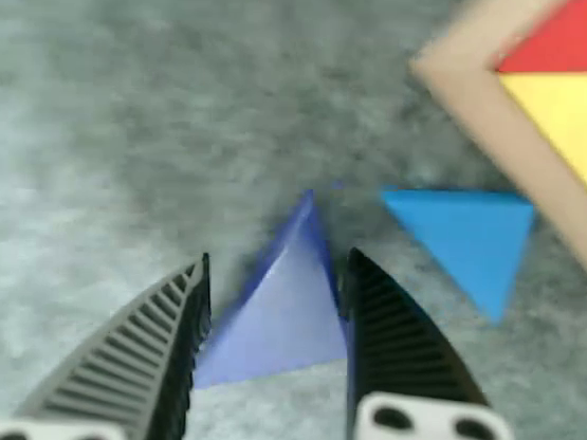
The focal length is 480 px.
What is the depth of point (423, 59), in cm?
9.8
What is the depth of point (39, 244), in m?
0.117
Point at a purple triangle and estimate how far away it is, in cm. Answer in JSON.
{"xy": [278, 324], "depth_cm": 12.2}
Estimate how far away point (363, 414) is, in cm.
7.2
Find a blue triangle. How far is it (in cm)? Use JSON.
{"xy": [469, 233], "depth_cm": 11.3}
